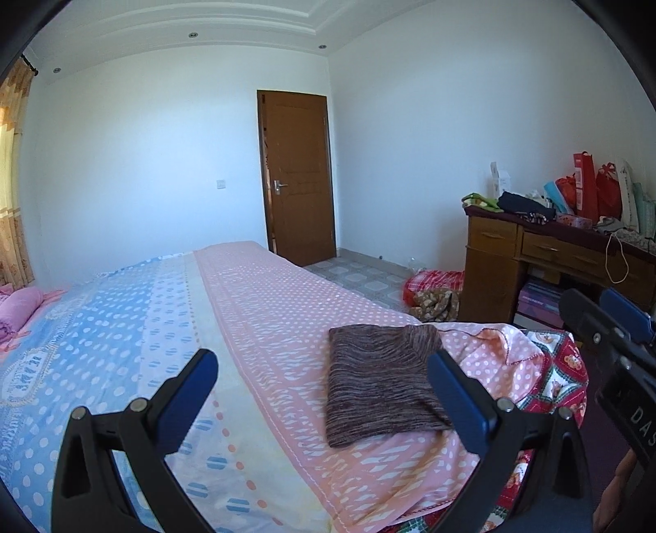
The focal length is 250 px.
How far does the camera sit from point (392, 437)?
0.877ft

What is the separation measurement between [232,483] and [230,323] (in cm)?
42.6

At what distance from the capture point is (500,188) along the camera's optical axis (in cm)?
117.9

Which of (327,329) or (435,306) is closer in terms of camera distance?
(327,329)

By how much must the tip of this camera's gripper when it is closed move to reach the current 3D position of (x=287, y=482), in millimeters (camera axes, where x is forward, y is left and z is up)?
(106, 42, -219)

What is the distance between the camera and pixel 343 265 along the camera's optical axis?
2830 millimetres

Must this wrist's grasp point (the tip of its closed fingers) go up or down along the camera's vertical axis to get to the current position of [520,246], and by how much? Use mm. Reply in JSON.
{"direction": "up", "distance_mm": 193}

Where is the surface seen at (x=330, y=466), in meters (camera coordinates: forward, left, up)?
(0.256, -0.013, -0.239)

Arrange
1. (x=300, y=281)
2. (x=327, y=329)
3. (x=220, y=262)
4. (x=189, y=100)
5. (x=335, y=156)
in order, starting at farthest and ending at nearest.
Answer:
(x=335, y=156)
(x=189, y=100)
(x=220, y=262)
(x=300, y=281)
(x=327, y=329)

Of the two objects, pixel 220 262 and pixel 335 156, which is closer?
pixel 220 262

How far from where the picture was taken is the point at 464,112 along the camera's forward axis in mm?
1357

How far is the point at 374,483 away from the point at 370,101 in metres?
2.828

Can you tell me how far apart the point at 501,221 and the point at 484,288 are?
370mm

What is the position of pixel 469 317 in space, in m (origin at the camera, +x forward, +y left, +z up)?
(1.261, -0.862, -0.216)

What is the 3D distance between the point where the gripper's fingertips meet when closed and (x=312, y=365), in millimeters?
335

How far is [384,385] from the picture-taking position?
330 millimetres

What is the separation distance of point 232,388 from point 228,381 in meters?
0.021

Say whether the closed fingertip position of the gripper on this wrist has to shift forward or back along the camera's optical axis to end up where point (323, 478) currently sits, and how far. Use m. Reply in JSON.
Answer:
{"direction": "forward", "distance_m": 0.111}

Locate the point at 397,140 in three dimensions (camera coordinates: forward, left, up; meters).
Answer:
(2.002, -0.713, 1.292)

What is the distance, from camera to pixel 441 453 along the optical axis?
21.8cm

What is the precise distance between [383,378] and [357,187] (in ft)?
8.490

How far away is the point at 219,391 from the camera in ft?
1.262

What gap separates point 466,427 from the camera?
6.4 centimetres

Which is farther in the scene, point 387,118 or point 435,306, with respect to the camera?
point 387,118

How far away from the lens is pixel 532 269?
41.79 inches

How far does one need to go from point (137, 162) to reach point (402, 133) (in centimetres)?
247.9

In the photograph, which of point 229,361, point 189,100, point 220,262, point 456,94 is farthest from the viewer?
point 189,100
